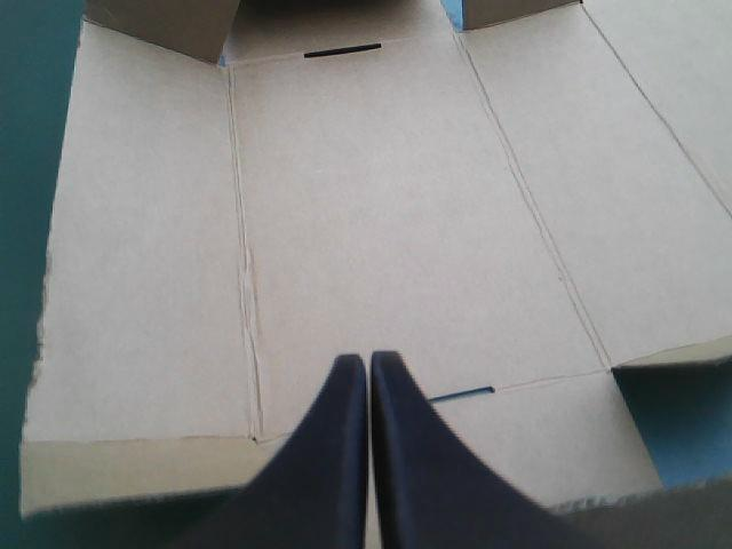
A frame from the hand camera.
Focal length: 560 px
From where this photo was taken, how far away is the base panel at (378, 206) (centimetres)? Around 35.2 centimeters.
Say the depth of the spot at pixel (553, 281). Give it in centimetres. Around 32.1 centimeters.
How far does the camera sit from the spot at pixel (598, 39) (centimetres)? Around 43.3 centimeters.
